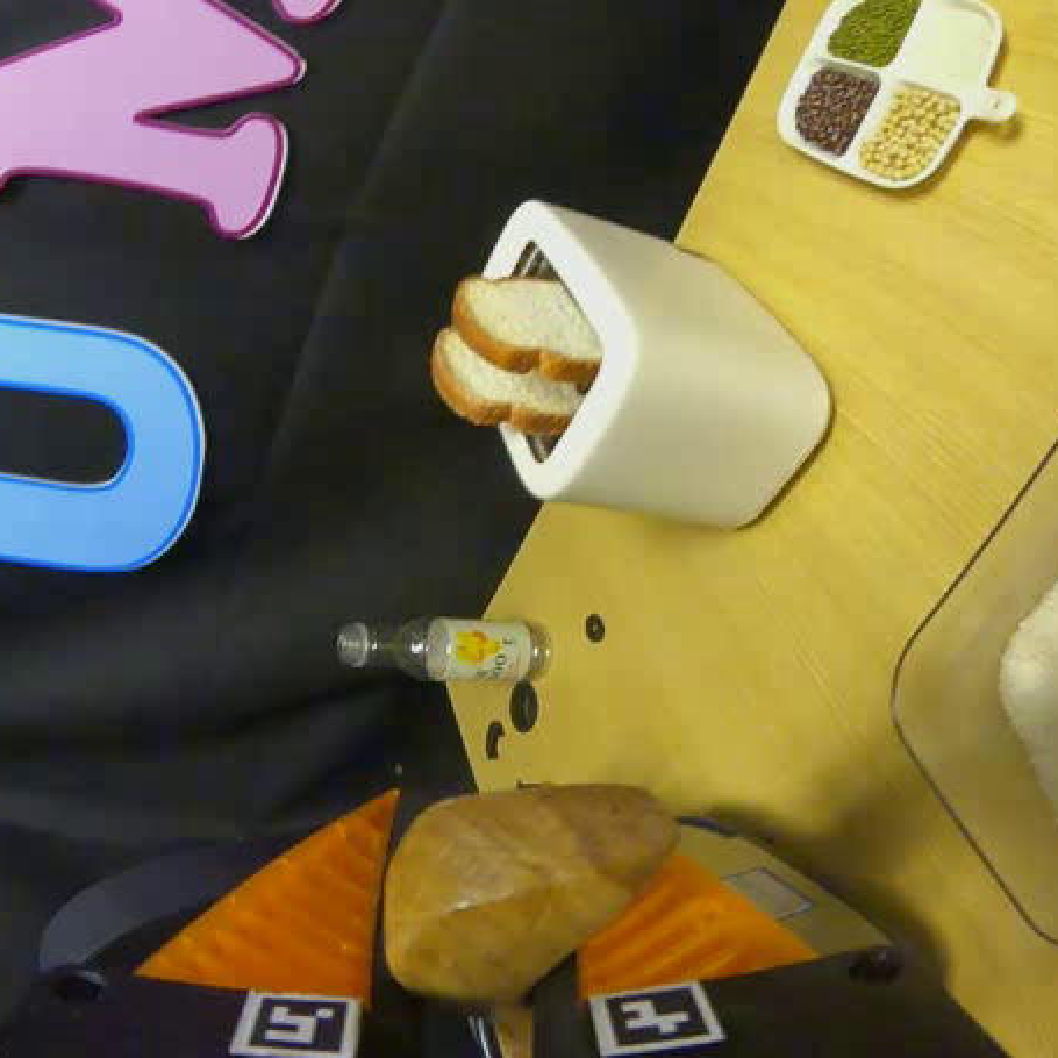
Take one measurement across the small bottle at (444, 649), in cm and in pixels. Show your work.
Physical size ≈ 18.4 cm
Edge pixels: (338, 649), (547, 649)
Size in the image = 547 - 338 = 209 px
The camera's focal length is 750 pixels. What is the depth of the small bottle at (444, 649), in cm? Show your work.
Distance from the camera = focal length * physical size / size in the image = 750 * 18.4 / 209 = 66.0 cm
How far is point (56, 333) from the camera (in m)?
0.566
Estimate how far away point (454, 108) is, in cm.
55.9
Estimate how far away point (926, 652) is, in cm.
32.1
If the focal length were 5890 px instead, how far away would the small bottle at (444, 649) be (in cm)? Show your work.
Distance from the camera = focal length * physical size / size in the image = 5890 * 18.4 / 209 = 518.5 cm
